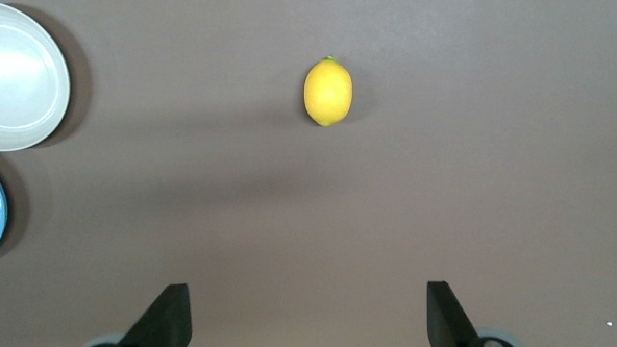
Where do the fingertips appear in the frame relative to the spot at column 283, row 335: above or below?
above
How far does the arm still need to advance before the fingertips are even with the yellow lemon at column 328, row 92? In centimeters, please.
36.1 cm
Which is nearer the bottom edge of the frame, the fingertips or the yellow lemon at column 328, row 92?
the fingertips
